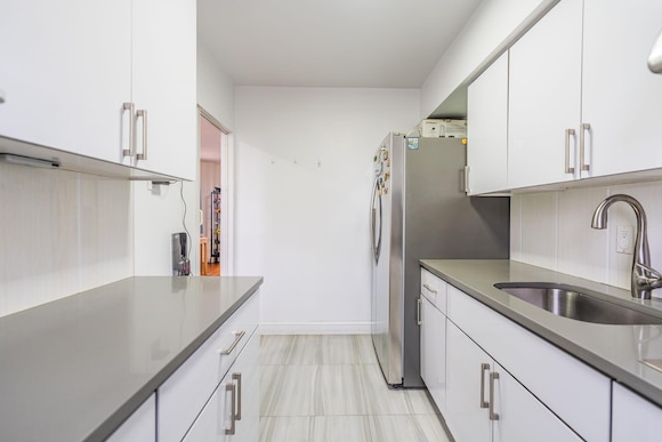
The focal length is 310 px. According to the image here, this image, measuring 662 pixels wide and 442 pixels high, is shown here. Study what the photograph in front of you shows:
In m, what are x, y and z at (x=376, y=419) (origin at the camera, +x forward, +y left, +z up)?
(1.90, -0.28, -1.20)

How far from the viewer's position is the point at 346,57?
256 centimetres

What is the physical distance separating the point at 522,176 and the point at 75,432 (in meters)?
1.74

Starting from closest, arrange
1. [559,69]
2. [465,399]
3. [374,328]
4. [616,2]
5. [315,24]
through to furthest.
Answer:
1. [616,2]
2. [559,69]
3. [465,399]
4. [315,24]
5. [374,328]

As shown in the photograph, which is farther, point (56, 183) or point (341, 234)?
point (341, 234)

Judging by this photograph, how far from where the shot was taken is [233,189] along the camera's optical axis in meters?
3.22

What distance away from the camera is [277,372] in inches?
97.4

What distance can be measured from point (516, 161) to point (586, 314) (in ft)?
2.48

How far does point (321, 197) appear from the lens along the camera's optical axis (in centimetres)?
326

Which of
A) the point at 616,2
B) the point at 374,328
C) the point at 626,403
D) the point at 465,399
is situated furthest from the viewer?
the point at 374,328

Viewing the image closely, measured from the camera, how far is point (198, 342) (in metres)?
0.83

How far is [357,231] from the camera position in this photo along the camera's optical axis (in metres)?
3.26

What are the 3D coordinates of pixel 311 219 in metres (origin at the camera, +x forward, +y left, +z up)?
(3.28, 0.20, 0.01)

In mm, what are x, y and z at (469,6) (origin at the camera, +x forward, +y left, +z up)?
(1882, -862, 1331)

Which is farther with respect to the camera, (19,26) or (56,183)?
(56,183)

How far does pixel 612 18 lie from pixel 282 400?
2.49m

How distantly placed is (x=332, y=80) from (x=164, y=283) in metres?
2.42

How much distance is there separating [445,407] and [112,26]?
7.10 feet

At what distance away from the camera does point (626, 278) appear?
1.25 meters

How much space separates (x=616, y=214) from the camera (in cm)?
129

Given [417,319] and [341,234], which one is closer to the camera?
[417,319]

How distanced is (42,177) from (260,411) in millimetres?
1702

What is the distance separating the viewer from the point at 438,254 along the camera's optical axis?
2.15 meters
